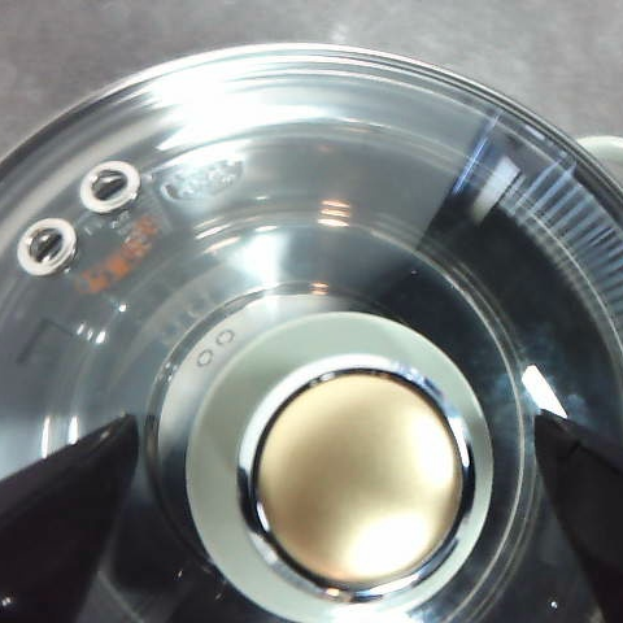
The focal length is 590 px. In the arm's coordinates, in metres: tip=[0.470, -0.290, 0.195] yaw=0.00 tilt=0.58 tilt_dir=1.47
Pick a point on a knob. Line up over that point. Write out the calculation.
Knob: pixel (354, 473)
Where the gripper would land: (337, 431)
Gap right in the image: about 0.002 m
Gap up in the image: about -0.008 m
Image right, in the arm's axes = (cos(yaw), sin(yaw)) = (cos(0.00), sin(0.00)) = (1.000, 0.000)
Image up, in the arm's axes = (-sin(yaw), cos(yaw)) = (0.000, 1.000)
Move = gap right * image right + gap up * image up = 0.002 * (1.000, 0.000) + (-0.008) * (0.000, 1.000) = (0.002, -0.008) m
Goal = tip + move = (0.470, -0.290) + (0.002, -0.008) = (0.472, -0.298) m
Distance to move = sqrt(0.002^2 + (-0.008)^2) = 0.008 m
Lined up already (within 0.02 m)? 0.008 < 0.02, so yes
